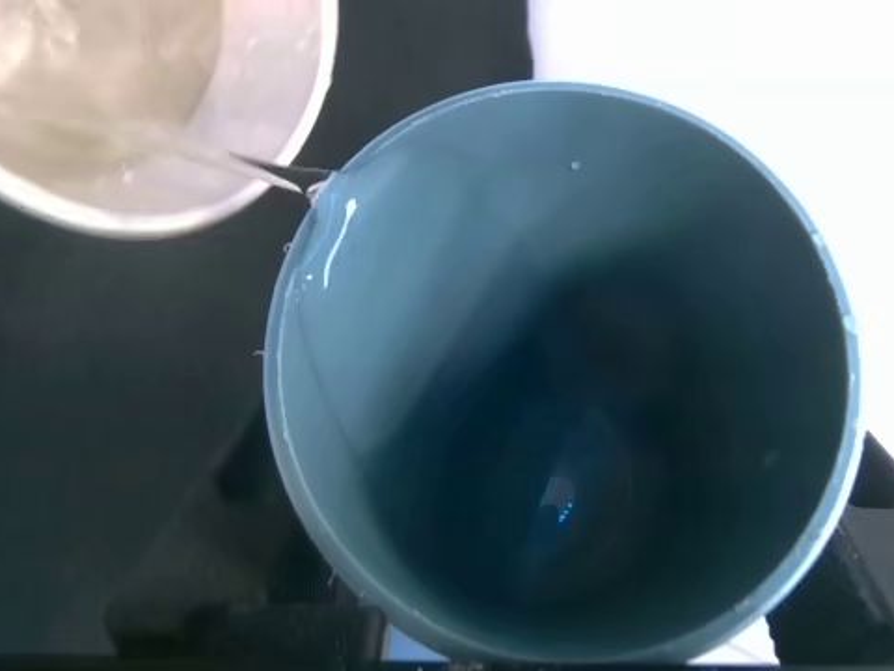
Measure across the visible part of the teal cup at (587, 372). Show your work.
Physical span ≈ 6.9 cm
Endpoints: (265, 372), (857, 372)
Apparent span = 857 - 265 = 592 px
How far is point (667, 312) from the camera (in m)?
0.110
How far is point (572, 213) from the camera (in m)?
0.101
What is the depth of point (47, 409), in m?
0.192
